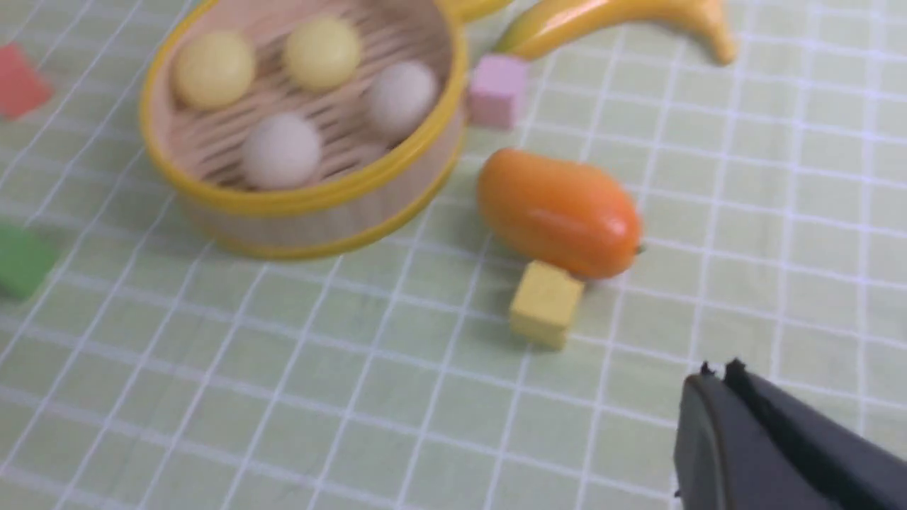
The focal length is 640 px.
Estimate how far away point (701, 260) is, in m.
0.409
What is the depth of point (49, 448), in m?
0.396
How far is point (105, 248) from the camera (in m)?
0.468
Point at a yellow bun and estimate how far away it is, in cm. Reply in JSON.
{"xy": [215, 59], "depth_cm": 46.4}
